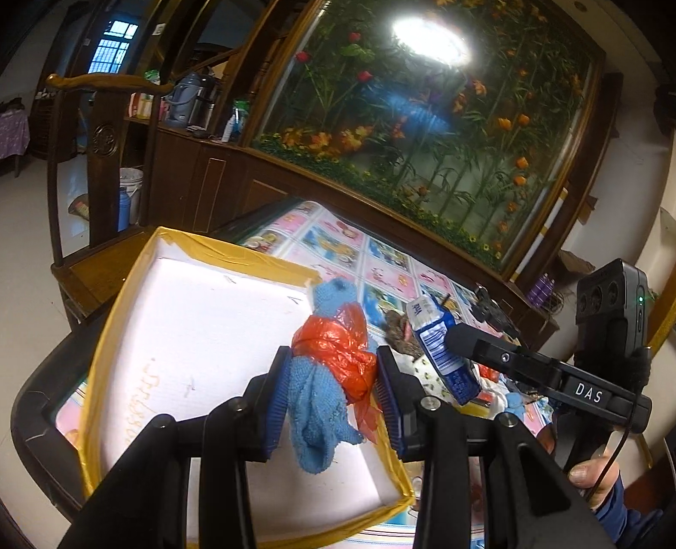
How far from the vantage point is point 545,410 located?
39.8cm

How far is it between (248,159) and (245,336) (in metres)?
1.385

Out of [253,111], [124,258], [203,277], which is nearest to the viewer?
[203,277]

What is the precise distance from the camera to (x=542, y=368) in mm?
97

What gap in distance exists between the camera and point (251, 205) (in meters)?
1.494

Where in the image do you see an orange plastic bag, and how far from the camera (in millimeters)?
(336, 347), 105 millimeters

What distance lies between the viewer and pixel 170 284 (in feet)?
0.867

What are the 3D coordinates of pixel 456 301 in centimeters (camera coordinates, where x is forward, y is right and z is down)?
(67.8, 32.8, 7.2)

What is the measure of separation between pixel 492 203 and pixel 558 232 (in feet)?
1.889

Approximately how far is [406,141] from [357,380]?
4.894 ft

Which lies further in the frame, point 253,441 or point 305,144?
point 305,144

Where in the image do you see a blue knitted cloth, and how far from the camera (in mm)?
(319, 407), 87 mm

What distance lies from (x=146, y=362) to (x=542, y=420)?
0.665m

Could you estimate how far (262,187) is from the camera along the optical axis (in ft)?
4.713

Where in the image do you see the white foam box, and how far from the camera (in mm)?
[199, 321], 249 mm

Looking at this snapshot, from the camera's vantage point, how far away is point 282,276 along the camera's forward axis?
36.9cm

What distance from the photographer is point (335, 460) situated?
0.193 meters

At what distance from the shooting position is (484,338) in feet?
0.440

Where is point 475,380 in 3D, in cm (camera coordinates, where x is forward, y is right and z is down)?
(15.1, 9.3, 7.1)

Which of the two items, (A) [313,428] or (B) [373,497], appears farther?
(B) [373,497]
